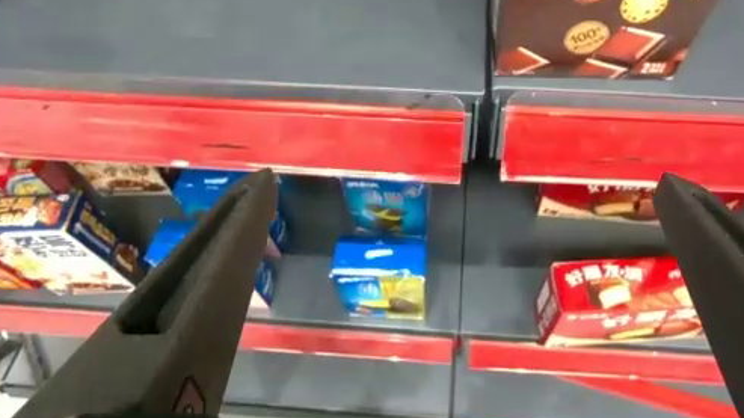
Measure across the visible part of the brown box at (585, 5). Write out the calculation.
True span ≈ 8.9 cm
Edges: (497, 5), (714, 5)
Span in pixels = 714 − 497 = 217 px
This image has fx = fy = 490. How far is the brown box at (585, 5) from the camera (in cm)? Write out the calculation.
Depth = focal length × true span / span in pixels = 490 × 8.9 / 217 = 20.1 cm
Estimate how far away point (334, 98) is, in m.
0.251
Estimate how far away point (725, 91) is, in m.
0.235
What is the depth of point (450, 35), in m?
0.264
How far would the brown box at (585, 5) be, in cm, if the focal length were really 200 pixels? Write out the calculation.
Depth = focal length × true span / span in pixels = 200 × 8.9 / 217 = 8.2 cm
